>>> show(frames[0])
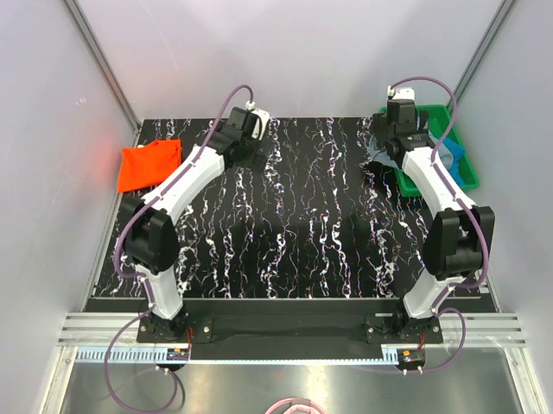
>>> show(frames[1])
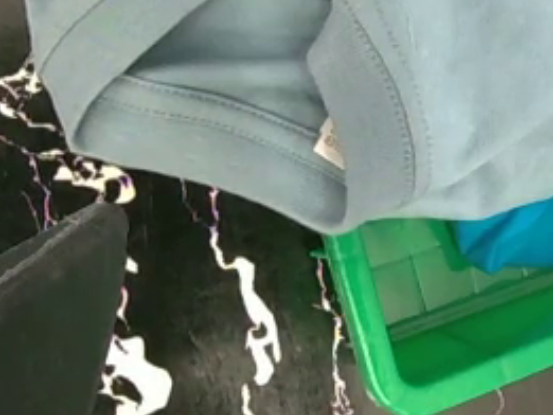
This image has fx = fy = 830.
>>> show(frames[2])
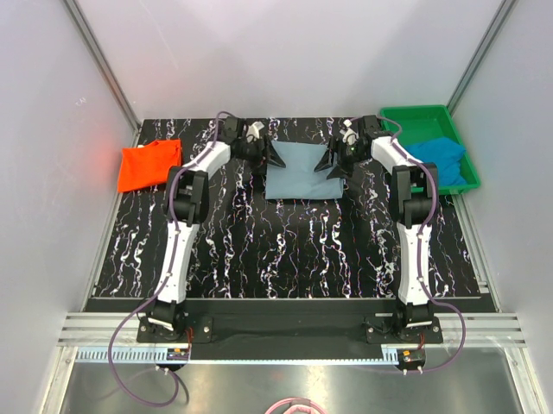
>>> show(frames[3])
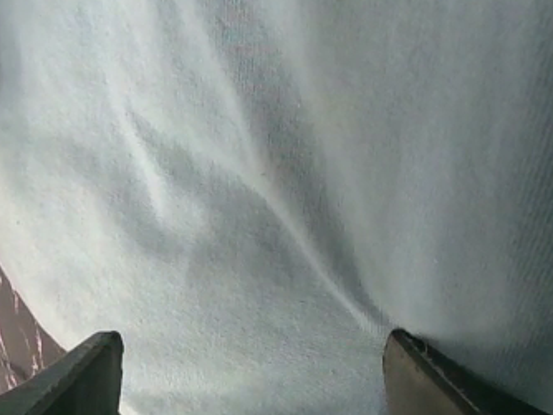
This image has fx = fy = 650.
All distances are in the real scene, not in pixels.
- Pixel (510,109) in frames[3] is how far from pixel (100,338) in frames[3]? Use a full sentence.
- Measured point to point, pixel (100,338) in frames[3] and pixel (510,109) in frames[3] are 9.2 centimetres apart.
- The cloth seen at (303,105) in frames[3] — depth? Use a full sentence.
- The camera sees the cloth seen at (303,105) in frames[3] at a depth of 12.9 centimetres.
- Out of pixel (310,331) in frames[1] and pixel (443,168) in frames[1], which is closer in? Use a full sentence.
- Pixel (310,331) in frames[1] and pixel (443,168) in frames[1] differ in depth, and the closer of them is pixel (443,168) in frames[1].
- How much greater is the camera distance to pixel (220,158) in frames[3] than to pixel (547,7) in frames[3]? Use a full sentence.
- Subtracting the depth of pixel (547,7) in frames[3] from that of pixel (220,158) in frames[3] gives 6.3 centimetres.
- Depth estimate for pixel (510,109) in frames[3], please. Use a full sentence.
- The depth of pixel (510,109) in frames[3] is 9.6 centimetres.
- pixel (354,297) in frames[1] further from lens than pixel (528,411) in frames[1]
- no
